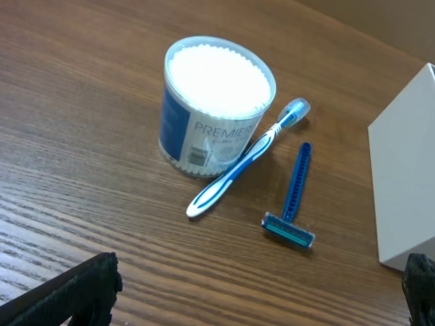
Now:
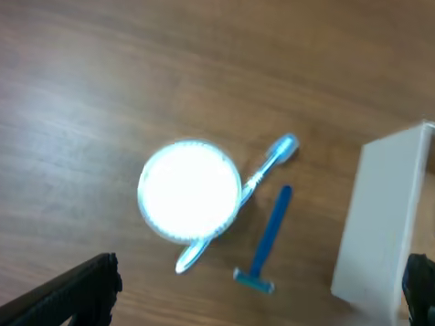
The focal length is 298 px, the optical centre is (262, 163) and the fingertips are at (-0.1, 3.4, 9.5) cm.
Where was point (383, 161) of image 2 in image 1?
[401, 111]
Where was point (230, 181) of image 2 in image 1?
[262, 80]
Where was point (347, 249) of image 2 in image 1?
[385, 208]
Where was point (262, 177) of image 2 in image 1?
[280, 129]
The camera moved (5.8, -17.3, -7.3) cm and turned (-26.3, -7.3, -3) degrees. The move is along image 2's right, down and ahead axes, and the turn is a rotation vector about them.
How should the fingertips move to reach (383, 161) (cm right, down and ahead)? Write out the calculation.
In image 1: (401, 111)
Lens distortion: small
Corrected for the turn = (401, 111) rotated by (26.3, 7.3, 3) degrees = (498, -56)
Disparity in y = -56 − 161 = -217 px
Pixels from centre = -56 − 163 = -219 px
Depth = (focal length × move down − pixels from centre × move ahead) ÷ disparity = (298 × (-17.3) − (-219) × (-7.3)) ÷ (-217) = (-5155.4 − 1598.7) ÷ (-217) = -6754.1 ÷ (-217) = 31.1 cm
Right of the camera = (x − centre x) × depth ÷ focal length = (383 − 262) × 31.1 ÷ 298 = 12.6 cm
Down from the camera = (y − centre y) × depth ÷ focal length = (161 − 163) × 31.1 ÷ 298 = -0.2 cm
Offset = (right, down, depth) − fingertips = (12.6, -0.2, 31.1) − (-0.1, 3.4, 9.5) = (12.7, -3.6, 21.6) cm
Between the fingers? no
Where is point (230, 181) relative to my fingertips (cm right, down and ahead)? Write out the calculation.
In image 1: (262, 80)
Lens distortion: small
Corrected for the turn = (262, 80) rotated by (26.3, 7.3, 3) degrees = (317, -105)
Disparity in y = -105 − 181 = -286 px
Pixels from centre = -105 − 163 = -268 px
Depth = (focal length × move down − pixels from centre × move ahead) ÷ disparity = (298 × (-17.3) − (-268) × (-7.3)) ÷ (-286) = (-5155.4 − 1956.4) ÷ (-286) = -7111.8 ÷ (-286) = 24.9 cm
Right of the camera = (x − centre x) × depth ÷ focal length = (230 − 262) × 24.9 ÷ 298 = -2.7 cm
Down from the camera = (y − centre y) × depth ÷ focal length = (181 − 163) × 24.9 ÷ 298 = 1.5 cm
Offset = (right, down, depth) − fingertips = (-2.7, 1.5, 24.9) − (-0.1, 3.4, 9.5) = (-2.6, -1.9, 15.4) cm
Between the fingers? no
